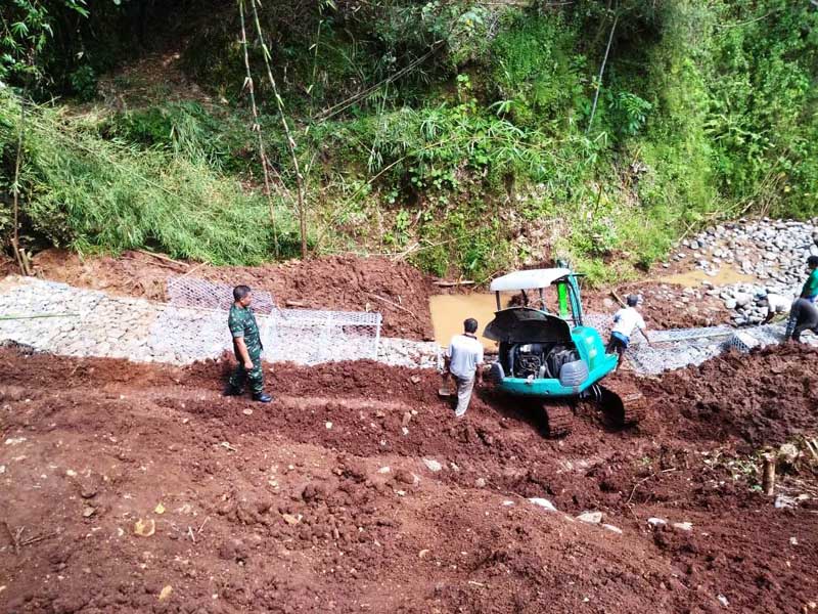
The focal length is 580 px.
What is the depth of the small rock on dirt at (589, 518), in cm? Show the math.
Opposite edges: (576, 516), (602, 518)
Actual size ≈ 24.6 cm
Size in pixels = √((602 - 576)² + (518 - 516)²) = 26 px
Distance = focal length · actual size / size in pixels = 580 · 24.6 / 26 = 548.8 cm
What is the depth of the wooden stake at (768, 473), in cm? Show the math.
Opposite edges: (769, 457), (767, 496)
Actual size ≈ 36.6 cm
Size in pixels = √((769 - 767)² + (496 - 457)²) = 39 px
Distance = focal length · actual size / size in pixels = 580 · 36.6 / 39 = 544.3 cm
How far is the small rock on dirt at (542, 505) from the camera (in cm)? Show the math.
Opposite edges: (529, 498), (556, 509)
Actual size ≈ 28.7 cm
Size in pixels = √((556 - 529)² + (509 - 498)²) = 29 px
Distance = focal length · actual size / size in pixels = 580 · 28.7 / 29 = 574.0 cm
